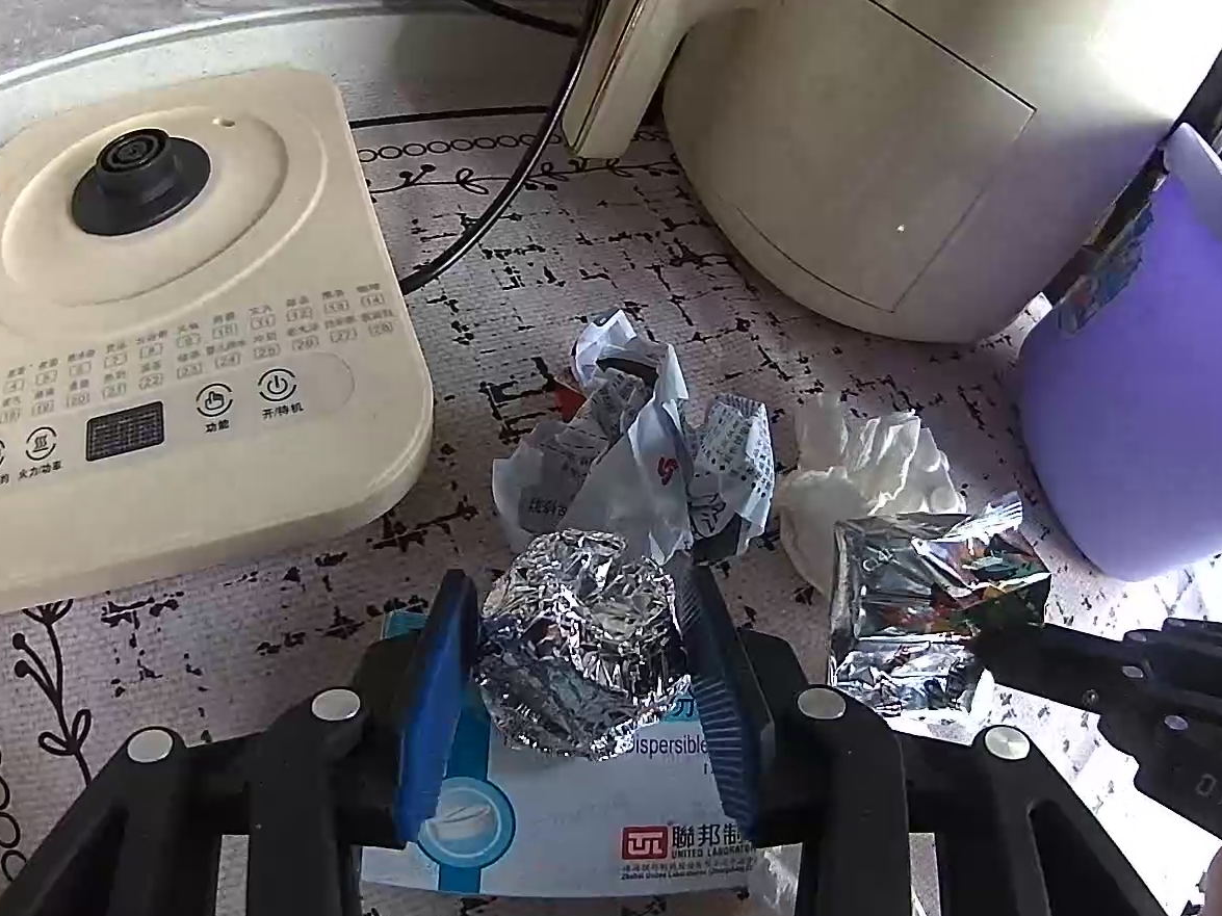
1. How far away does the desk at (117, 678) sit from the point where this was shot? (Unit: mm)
around 127 millimetres
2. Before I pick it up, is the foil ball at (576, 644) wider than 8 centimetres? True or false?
false
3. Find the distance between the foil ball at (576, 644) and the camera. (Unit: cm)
around 11 centimetres
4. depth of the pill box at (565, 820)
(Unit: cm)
around 12 centimetres
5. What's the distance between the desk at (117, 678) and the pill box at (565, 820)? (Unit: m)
around 0.12 metres
